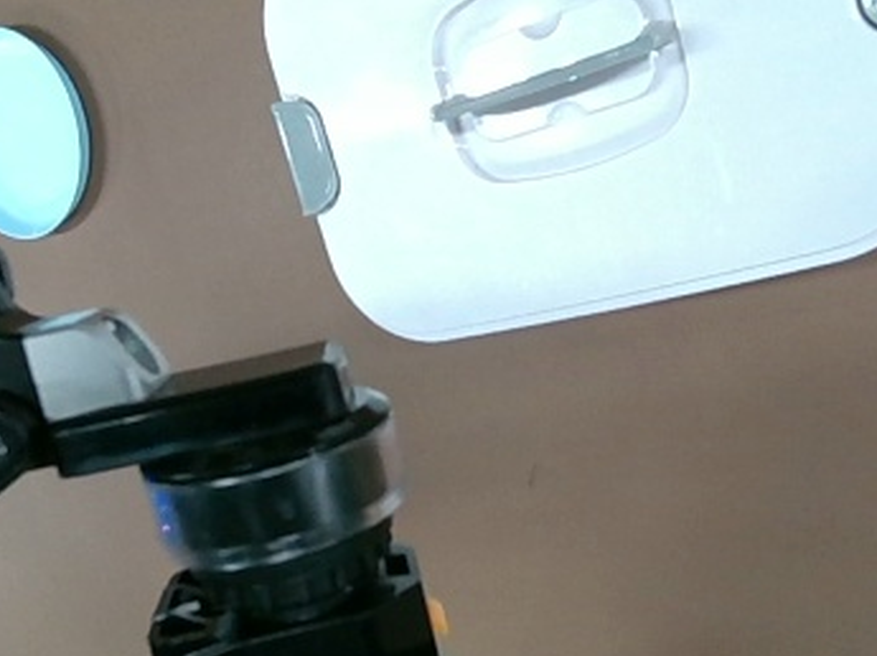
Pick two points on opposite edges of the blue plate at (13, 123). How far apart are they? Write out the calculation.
Actual size: about 18.8 cm
Edges: (13, 31), (13, 237)
Size in pixels = 237 - 31 = 206 px
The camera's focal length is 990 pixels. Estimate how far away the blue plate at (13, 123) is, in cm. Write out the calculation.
Depth = focal length * actual size / size in pixels = 990 * 18.8 / 206 = 90.3 cm
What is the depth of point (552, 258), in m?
0.50
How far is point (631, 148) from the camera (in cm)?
46.4
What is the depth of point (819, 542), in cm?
63.1
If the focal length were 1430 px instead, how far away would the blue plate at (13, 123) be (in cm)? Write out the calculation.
Depth = focal length * actual size / size in pixels = 1430 * 18.8 / 206 = 130.5 cm
